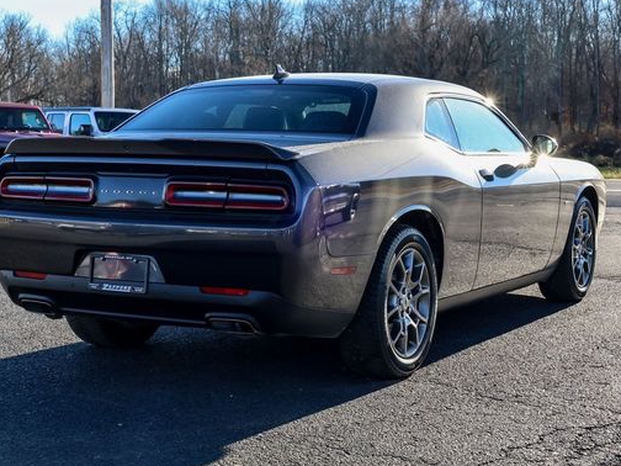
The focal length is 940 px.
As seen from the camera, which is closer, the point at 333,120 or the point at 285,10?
the point at 333,120

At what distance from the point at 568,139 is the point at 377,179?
195ft

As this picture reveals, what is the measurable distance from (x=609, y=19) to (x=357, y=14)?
62.8ft

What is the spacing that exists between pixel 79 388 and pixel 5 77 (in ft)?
242

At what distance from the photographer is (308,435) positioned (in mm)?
3739

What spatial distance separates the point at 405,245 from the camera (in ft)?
15.2

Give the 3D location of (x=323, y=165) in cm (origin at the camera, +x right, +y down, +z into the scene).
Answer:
(6, -29, 410)

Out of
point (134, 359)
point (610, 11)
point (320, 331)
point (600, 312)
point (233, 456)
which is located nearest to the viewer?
point (233, 456)

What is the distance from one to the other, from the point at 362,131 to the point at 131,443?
197 centimetres

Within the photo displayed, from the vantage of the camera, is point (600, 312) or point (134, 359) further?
point (600, 312)

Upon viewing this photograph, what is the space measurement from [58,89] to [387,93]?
75477 millimetres

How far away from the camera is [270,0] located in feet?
236

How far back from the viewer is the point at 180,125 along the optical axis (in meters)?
5.21

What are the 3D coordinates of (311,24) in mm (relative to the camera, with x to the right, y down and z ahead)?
(50, -16699, 74677)

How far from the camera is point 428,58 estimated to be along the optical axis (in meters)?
70.4

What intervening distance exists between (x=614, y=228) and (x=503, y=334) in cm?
698

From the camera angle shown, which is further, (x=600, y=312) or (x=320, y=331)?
(x=600, y=312)

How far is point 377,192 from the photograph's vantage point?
14.3ft

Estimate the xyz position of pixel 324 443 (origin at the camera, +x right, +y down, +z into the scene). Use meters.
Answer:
(0.05, 0.82, 3.64)

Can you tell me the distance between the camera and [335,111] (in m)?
4.92

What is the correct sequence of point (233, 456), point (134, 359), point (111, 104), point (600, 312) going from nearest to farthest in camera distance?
1. point (233, 456)
2. point (134, 359)
3. point (600, 312)
4. point (111, 104)

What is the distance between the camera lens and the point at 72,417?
397cm

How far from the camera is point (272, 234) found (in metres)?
3.89
